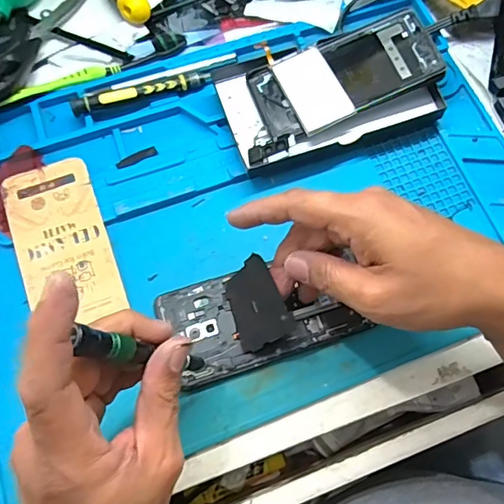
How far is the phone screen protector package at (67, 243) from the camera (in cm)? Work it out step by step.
Edges: (41, 166), (89, 323)
Physical size across the line of sight ~ 12.8 cm
Size in the image = sqrt((89 - 41)**2 + (323 - 166)**2) = 164 px
Focal length ~ 480 px
Depth = focal length * physical size / size in the image = 480 * 12.8 / 164 = 37.5 cm
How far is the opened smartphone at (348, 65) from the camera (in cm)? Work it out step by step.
Edges: (287, 102), (431, 36)
Physical size across the line of sight ~ 13.5 cm
Size in the image = sqrt((431 - 287)**2 + (102 - 36)**2) = 158 px
Depth = focal length * physical size / size in the image = 480 * 13.5 / 158 = 41.0 cm
